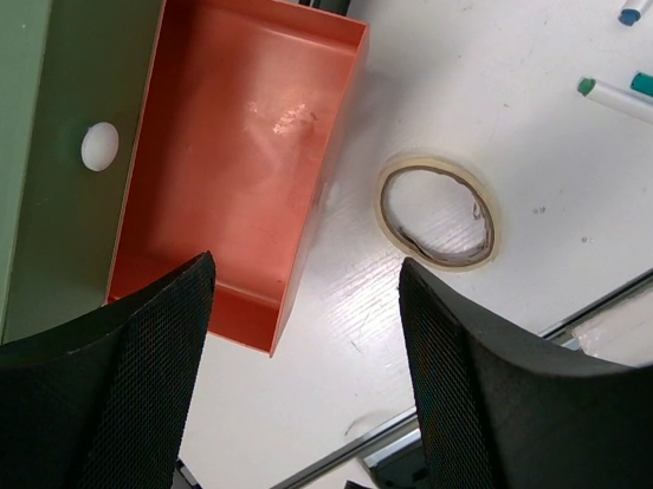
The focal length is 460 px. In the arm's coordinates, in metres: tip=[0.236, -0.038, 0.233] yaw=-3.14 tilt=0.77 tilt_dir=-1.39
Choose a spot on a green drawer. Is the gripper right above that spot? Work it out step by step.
Green drawer: pixel (55, 10)
Going straight down, the gripper lands at: (366, 196)
Gap right in the image: about -0.093 m
Gap up in the image: about 0.085 m
Image right, in the arm's axes = (cos(yaw), sin(yaw)) = (cos(-3.14), sin(-3.14)) = (-1.000, -0.002)
Image up, in the arm's axes = (-sin(yaw), cos(yaw)) = (0.002, -1.000)
Move = gap right * image right + gap up * image up = -0.093 * (-1.000, -0.002) + 0.085 * (0.002, -1.000) = (0.093, -0.085) m
Goal = tip + move = (0.236, -0.038) + (0.093, -0.085) = (0.329, -0.123) m
Length of the move = sqrt(0.093^2 + (-0.085)^2) = 0.126 m
Lined up (within 0.02 m)? 0.126 >= 0.02, so no
